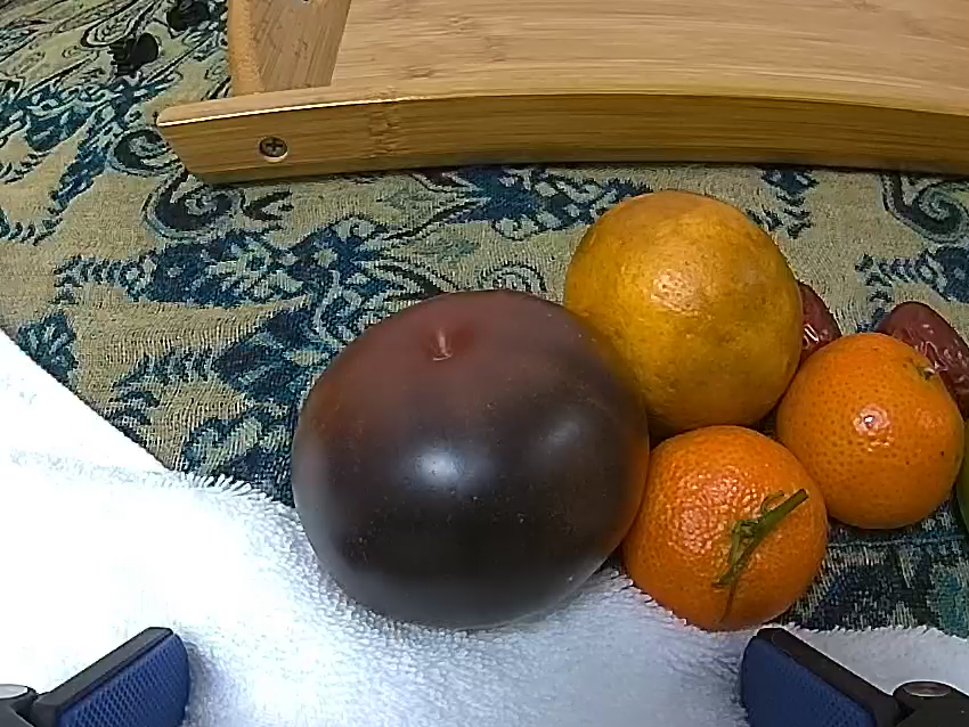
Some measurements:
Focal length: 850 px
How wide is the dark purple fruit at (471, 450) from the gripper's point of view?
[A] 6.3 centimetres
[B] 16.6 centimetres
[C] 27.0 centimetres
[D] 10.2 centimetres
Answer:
A
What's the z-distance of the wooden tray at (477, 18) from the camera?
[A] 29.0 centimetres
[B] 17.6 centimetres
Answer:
A
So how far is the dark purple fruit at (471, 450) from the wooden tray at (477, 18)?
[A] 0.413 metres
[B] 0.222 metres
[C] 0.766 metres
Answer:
B
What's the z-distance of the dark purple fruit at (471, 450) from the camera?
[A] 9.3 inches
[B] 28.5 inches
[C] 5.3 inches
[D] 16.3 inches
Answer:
C
